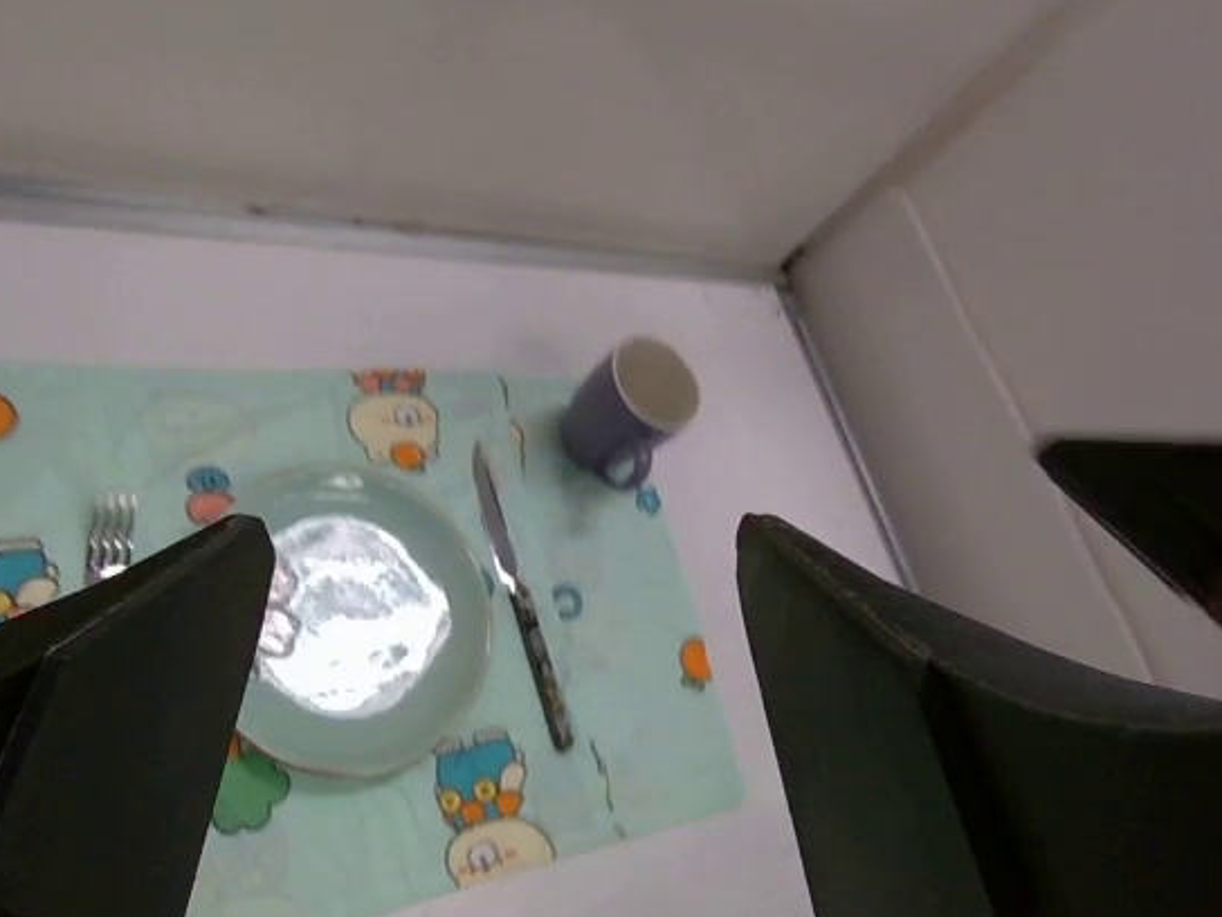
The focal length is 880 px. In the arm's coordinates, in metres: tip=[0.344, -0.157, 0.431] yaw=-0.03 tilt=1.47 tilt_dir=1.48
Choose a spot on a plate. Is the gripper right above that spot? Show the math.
Plate: pixel (374, 648)
Going straight down, the gripper lands at: (147, 842)
Offset right in the picture ~ 0.113 m
Offset up in the picture ~ 0.122 m
Picture right, in the arm's axes = (cos(yaw), sin(yaw)) = (cos(-0.03), sin(-0.03)) = (1.000, -0.030)
Picture up, in the arm's axes = (-sin(yaw), cos(yaw)) = (0.030, 1.000)
Move = offset right * picture right + offset up * picture up = 0.113 * (1.000, -0.030) + 0.122 * (0.030, 1.000) = (0.117, 0.119) m
New position = tip + move = (0.344, -0.157) + (0.117, 0.119) = (0.461, -0.038) m
Distance to move = sqrt(0.117**2 + 0.119**2) = 0.167 m
Lined up (within 0.02 m)? 0.167 >= 0.02, so no
